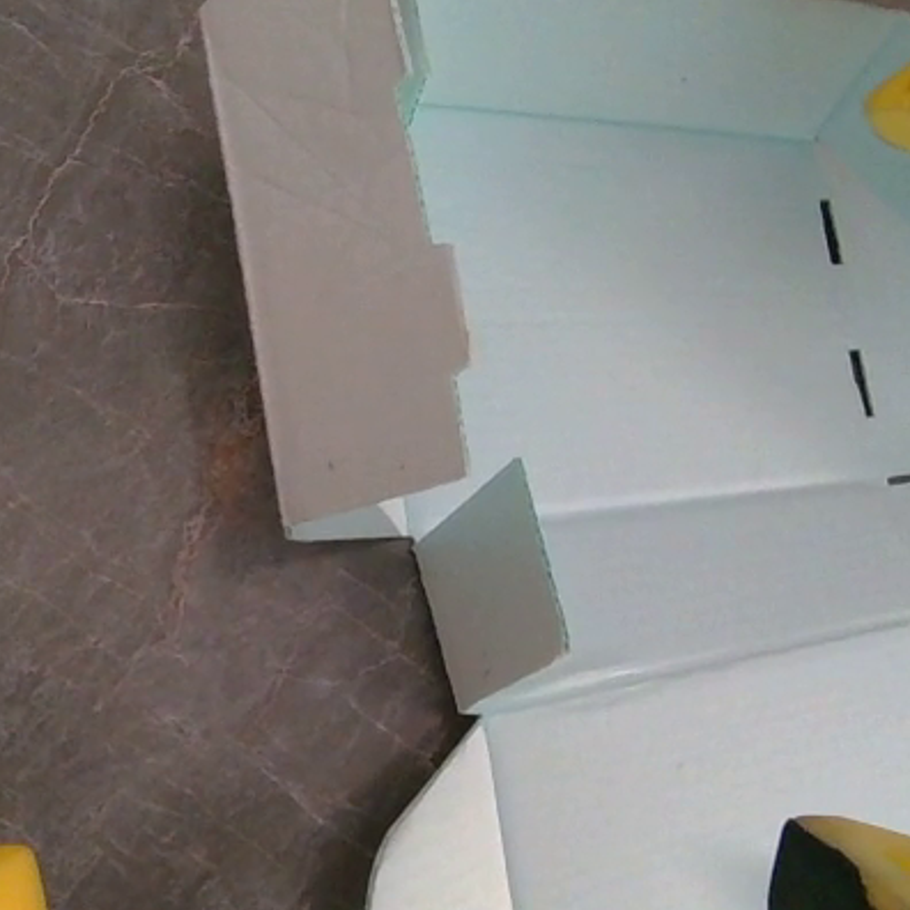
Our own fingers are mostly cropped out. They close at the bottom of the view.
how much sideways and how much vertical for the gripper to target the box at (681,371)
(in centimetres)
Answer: 7.0 cm to the right and 0.9 cm up.
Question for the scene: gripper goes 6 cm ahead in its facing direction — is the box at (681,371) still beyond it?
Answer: yes
